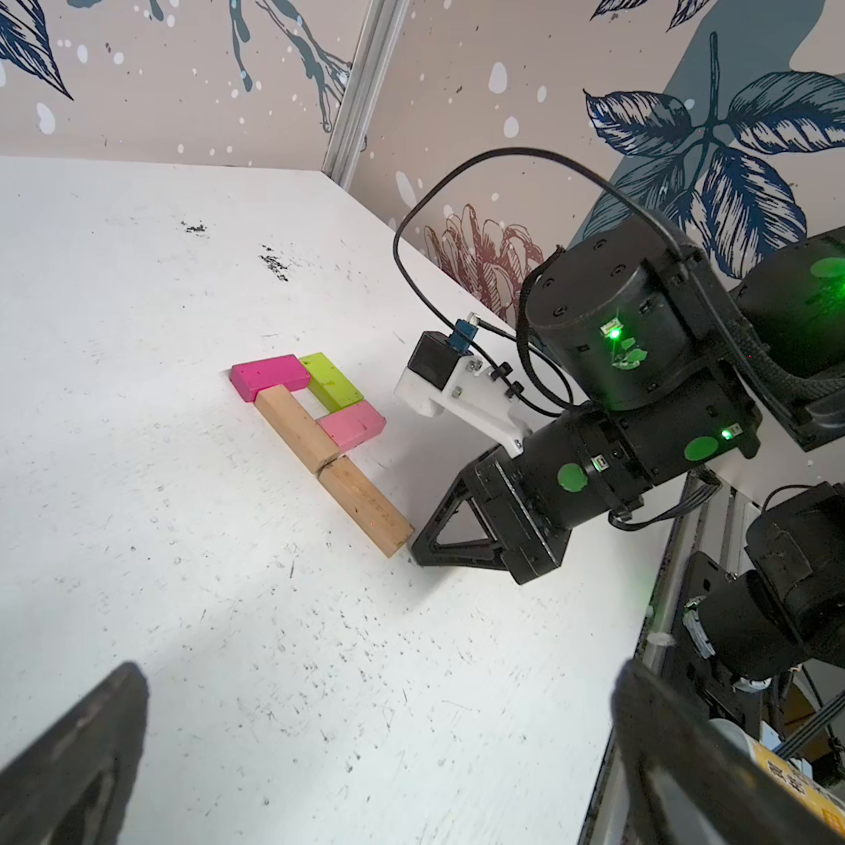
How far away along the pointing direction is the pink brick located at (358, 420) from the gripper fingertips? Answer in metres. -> around 0.290 m
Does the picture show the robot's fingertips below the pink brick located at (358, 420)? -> yes
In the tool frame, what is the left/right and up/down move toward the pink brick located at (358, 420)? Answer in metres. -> 0.014 m left; 0.097 m down
